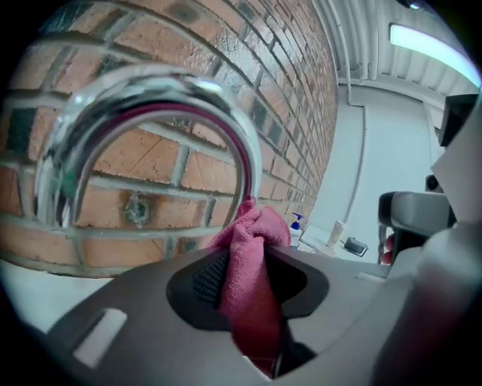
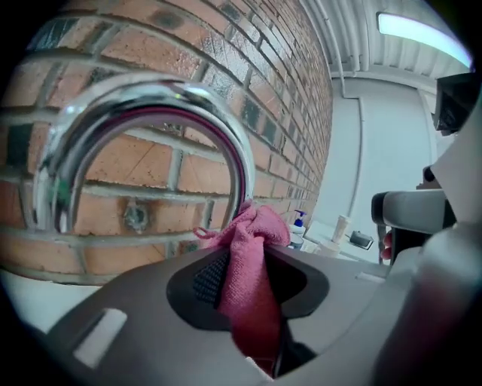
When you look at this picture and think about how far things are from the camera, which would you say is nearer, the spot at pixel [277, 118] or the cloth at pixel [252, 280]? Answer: cloth at pixel [252, 280]
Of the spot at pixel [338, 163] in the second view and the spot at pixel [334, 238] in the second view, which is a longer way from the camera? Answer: spot at pixel [338, 163] in the second view
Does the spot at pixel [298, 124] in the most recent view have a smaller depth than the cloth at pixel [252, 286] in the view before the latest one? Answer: No
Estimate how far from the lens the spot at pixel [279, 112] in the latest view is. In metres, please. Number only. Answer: 0.262
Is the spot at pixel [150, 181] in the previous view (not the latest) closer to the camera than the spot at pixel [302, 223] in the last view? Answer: Yes
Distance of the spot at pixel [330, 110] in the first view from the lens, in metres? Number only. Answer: 0.666
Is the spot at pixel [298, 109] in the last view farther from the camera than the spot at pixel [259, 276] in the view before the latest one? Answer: Yes
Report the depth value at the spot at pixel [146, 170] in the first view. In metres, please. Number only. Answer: 0.109
